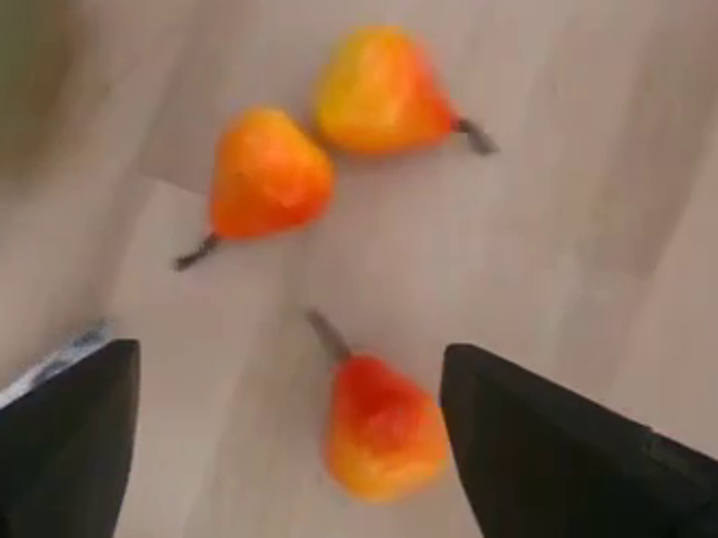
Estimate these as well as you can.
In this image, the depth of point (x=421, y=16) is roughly 191 millimeters.
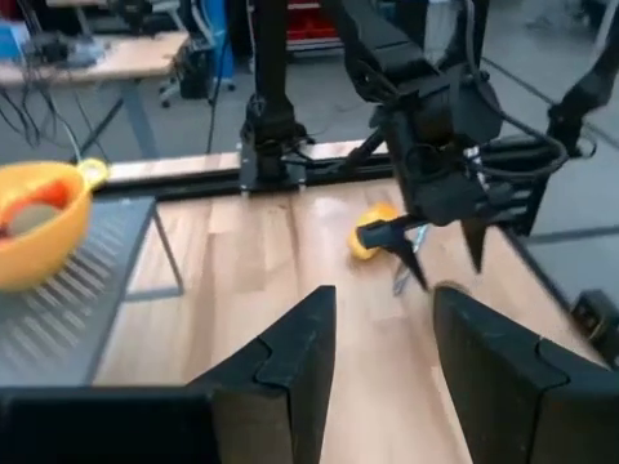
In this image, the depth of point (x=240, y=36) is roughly 4318 millimeters.
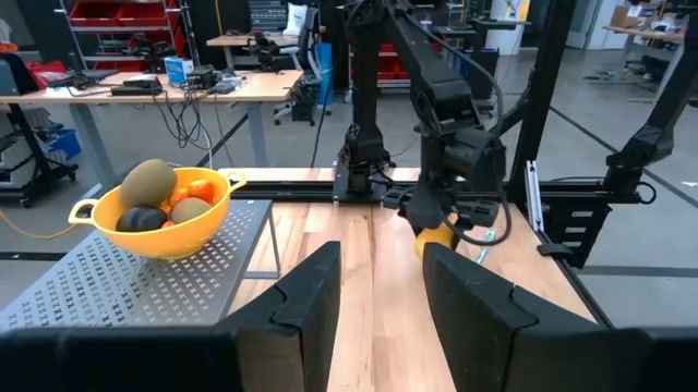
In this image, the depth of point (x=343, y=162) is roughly 813 millimeters.
